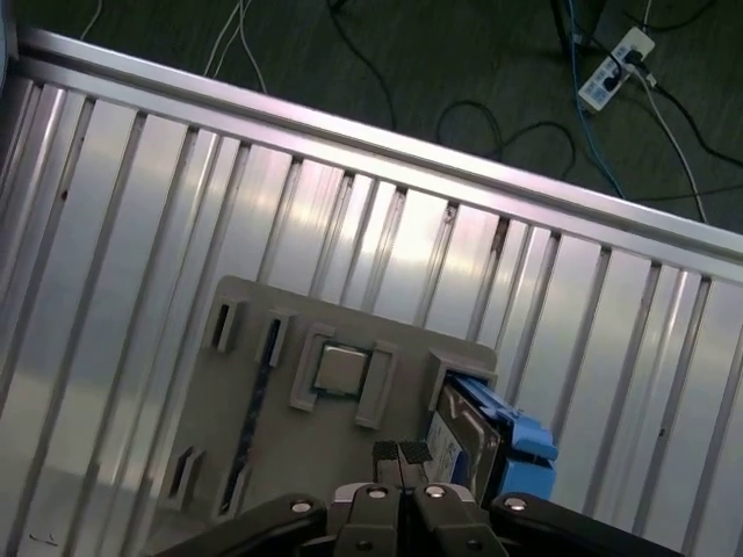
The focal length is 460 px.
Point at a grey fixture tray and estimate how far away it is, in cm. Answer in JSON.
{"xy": [261, 337], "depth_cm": 30.5}
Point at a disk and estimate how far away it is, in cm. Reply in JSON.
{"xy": [467, 433], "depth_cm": 21.9}
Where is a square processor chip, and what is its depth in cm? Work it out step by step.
Pixel: (339, 369)
Opposite edges: (334, 394), (347, 348)
Apparent size = sqrt((347 - 334)**2 + (394 - 348)**2) = 48 px
Real size ~ 3.3 cm
Depth = focal length * real size / apparent size = 460 * 3.3 / 48 = 31.6 cm
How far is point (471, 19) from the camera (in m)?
1.196
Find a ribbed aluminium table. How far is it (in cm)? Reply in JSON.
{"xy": [129, 197], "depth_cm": 33.8}
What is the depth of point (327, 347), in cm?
31.8
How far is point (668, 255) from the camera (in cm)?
34.3
